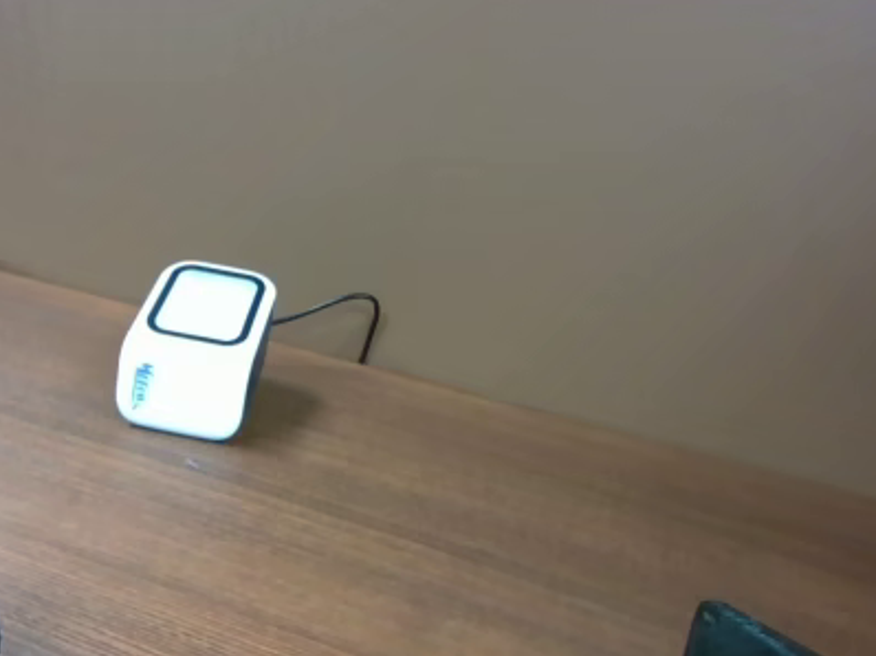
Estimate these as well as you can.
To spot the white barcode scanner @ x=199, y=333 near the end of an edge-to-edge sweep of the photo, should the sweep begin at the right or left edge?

Right.

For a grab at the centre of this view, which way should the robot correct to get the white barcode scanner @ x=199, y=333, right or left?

Left.

